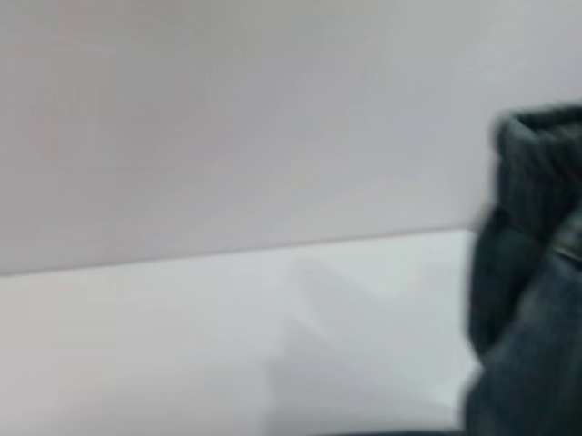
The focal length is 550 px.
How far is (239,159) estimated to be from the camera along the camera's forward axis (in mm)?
389

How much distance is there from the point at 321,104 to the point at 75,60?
189 mm

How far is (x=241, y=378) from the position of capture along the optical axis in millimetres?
307

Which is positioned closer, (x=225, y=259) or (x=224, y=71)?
(x=224, y=71)

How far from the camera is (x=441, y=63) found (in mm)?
480

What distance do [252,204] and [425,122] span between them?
0.20 m

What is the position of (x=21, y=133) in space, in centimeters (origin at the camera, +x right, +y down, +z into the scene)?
(-13.2, -4.3, 28.0)

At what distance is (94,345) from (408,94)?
1.068 feet

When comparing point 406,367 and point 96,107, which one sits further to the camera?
point 406,367

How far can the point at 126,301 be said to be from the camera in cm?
33.6

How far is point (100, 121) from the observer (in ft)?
0.99

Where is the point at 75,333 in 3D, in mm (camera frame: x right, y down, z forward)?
(-111, 60, 297)

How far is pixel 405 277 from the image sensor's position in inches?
20.25

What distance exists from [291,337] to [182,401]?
0.336 feet

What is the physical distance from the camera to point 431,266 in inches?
22.07

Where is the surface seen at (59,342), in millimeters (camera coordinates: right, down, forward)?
(-115, 63, 286)

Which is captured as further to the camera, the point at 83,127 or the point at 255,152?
the point at 255,152

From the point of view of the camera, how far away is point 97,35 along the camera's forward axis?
27.7cm

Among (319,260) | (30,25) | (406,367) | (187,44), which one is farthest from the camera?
(319,260)

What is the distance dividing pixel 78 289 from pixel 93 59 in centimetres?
13.3

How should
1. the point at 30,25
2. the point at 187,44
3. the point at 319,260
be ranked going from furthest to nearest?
the point at 319,260 > the point at 187,44 > the point at 30,25

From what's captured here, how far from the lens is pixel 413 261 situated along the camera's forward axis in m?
0.56

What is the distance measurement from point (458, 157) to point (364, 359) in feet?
1.01
